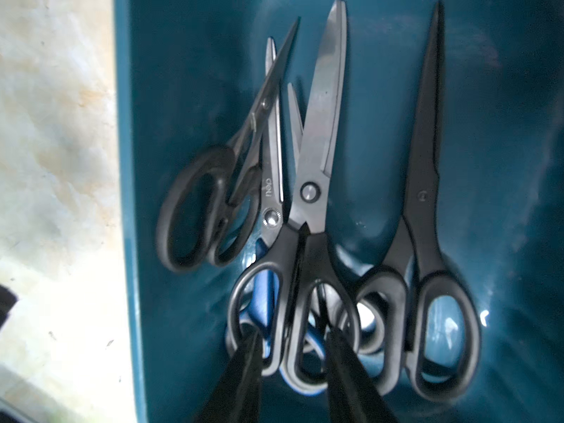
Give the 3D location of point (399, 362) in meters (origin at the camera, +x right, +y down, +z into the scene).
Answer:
(0.058, 0.069, 0.117)

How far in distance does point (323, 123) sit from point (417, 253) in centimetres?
7.2

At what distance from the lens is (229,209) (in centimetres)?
10.7

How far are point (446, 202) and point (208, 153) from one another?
0.360ft

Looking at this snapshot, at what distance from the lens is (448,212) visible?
11.3cm

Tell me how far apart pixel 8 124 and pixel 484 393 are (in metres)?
0.34

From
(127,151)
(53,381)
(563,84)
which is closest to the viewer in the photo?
(127,151)

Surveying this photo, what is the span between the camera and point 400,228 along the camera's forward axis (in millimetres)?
115

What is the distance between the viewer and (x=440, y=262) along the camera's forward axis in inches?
4.37

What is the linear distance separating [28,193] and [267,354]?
210mm

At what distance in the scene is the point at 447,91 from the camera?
0.10 m

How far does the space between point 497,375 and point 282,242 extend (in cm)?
12.2

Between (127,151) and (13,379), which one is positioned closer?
(127,151)

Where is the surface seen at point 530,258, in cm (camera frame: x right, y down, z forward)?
(11.1, 2.0, 10.5)

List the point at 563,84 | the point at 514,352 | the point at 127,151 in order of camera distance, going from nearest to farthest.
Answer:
the point at 127,151, the point at 563,84, the point at 514,352

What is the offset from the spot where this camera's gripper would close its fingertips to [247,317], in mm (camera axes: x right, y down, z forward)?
(-19, 1, 25)

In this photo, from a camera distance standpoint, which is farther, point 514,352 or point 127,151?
point 514,352

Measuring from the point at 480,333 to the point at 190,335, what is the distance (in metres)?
0.14

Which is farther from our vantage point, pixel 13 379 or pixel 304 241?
pixel 13 379

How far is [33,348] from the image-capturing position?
221 mm

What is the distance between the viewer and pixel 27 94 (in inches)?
6.29

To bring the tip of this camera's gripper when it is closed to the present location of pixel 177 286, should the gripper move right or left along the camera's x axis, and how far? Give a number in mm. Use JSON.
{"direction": "left", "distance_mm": 44}

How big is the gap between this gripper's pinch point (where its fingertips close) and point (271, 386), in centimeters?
7.9

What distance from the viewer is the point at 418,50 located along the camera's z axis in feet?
0.33

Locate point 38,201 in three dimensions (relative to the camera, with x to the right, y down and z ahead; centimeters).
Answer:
(-18.3, -0.7, 17.9)

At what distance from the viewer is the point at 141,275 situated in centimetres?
8.1

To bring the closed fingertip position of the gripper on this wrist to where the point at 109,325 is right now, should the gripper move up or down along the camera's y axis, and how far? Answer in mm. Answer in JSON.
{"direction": "down", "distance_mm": 35}
